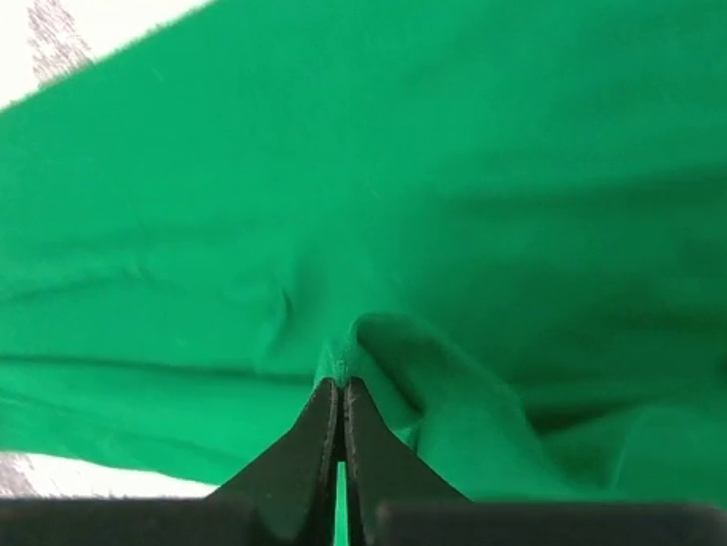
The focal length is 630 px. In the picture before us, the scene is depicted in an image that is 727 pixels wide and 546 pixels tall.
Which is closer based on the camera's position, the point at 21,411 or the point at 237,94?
the point at 237,94

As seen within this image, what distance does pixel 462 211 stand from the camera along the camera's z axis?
0.209 m

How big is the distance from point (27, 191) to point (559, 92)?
311mm

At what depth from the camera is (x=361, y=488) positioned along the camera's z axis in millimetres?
82

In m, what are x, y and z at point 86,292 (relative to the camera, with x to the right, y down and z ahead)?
(-0.163, 0.012, 0.361)

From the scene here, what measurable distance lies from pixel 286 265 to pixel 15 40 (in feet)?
0.682

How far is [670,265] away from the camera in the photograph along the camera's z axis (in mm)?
177

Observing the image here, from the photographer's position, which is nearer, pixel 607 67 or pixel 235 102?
pixel 607 67

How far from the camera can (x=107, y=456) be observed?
0.400m

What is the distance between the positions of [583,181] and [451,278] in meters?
0.056

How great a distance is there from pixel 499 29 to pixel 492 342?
0.099 metres

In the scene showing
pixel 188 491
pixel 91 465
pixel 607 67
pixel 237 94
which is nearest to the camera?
pixel 607 67

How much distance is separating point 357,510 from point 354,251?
6.69 inches

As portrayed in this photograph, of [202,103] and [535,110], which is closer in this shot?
[535,110]

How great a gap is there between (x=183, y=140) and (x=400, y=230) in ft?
0.371

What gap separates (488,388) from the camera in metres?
0.208

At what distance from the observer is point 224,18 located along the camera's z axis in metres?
0.244

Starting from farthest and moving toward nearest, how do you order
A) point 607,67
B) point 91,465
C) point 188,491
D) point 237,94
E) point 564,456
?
point 91,465 > point 188,491 > point 237,94 > point 564,456 > point 607,67

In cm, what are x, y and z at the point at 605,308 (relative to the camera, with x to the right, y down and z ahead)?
(7.4, 1.1, 19.1)

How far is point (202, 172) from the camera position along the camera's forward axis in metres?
0.272

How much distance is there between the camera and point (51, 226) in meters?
0.357

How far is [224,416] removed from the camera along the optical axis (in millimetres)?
309

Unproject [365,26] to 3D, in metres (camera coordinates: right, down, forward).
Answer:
(0.001, -0.081, 0.210)
